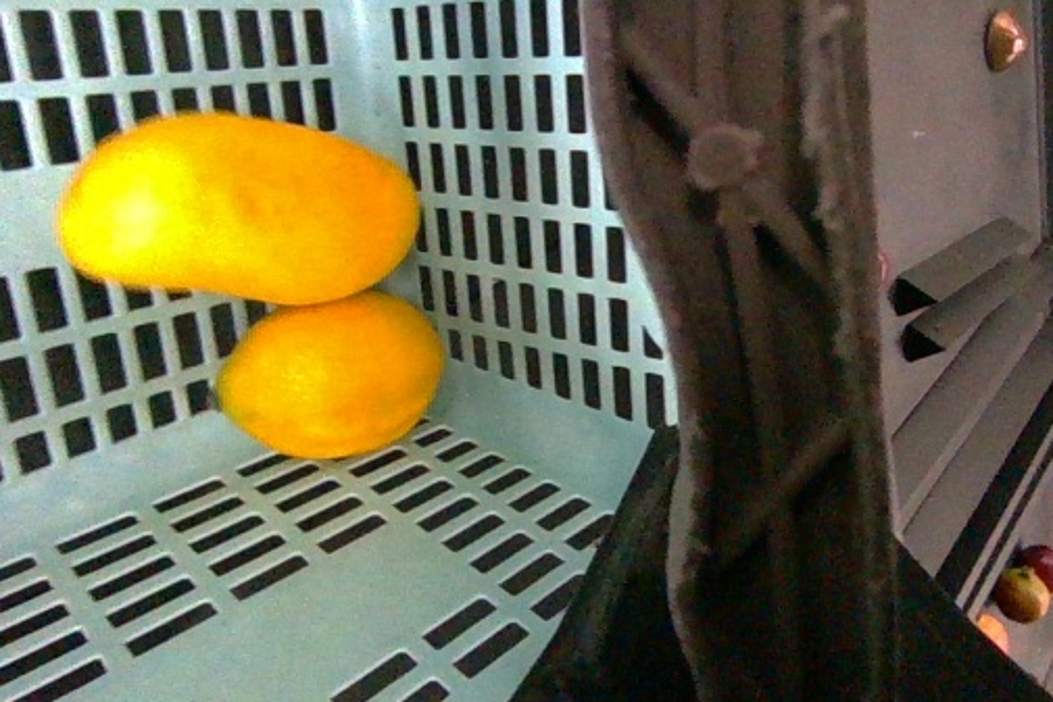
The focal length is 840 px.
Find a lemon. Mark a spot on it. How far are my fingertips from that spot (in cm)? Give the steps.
Where the fingertips would meet: at (717, 444), depth ≈ 10.2 cm
Lemon: at (324, 382), depth ≈ 29.7 cm
Ahead = object depth - fingertip depth = 29.7 - 10.2 = 19.5 cm
Right of the fingertips ≈ -12.4 cm
Down from the fingertips ≈ 1.9 cm
Distance = sqrt(ahead^2 + right^2 + down^2) = sqrt(19.5^2 + (-12.4)^2 + 1.9^2) = 23.2 cm
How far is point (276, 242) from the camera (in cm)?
27.9
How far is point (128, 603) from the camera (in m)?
0.25
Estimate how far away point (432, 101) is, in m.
0.32
